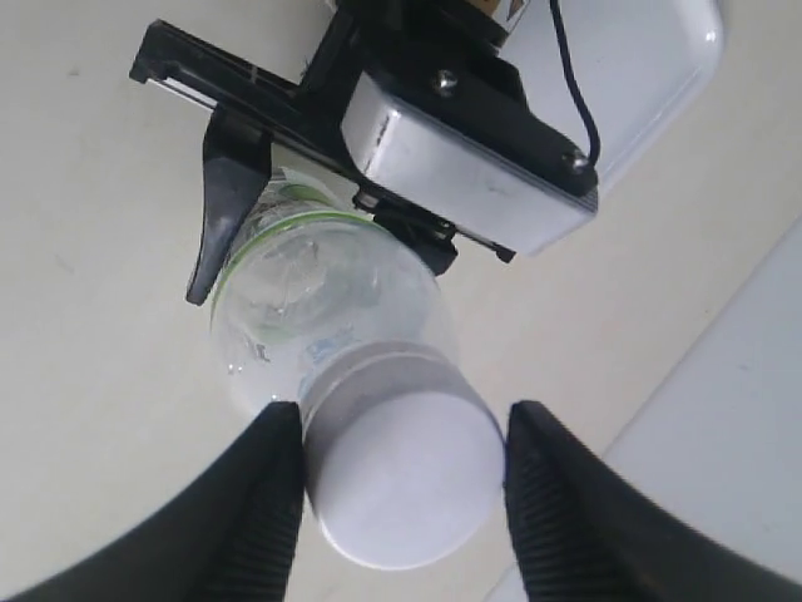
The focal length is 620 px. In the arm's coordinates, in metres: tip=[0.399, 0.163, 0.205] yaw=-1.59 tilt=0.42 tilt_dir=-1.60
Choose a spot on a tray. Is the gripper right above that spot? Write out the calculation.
Tray: pixel (663, 64)
Where the gripper would land: (216, 196)
Error right in the image ≈ 0.295 m
Error up in the image ≈ 0.064 m
Image right, in the arm's axes = (cos(yaw), sin(yaw)) = (cos(-1.59), sin(-1.59)) = (-0.019, -1.000)
Image up, in the arm's axes = (-sin(yaw), cos(yaw)) = (1.000, -0.019)
Move = error right × image right + error up × image up = 0.295 × (-0.019, -1.000) + 0.064 × (1.000, -0.019) = (0.058, -0.296) m
Target = tip + move = (0.399, 0.163) + (0.058, -0.296) = (0.457, -0.133) m
Distance to move = √(0.058² + (-0.296)²) = 0.302 m
Lined up (within 0.02 m)? 0.302 ≥ 0.02, so no
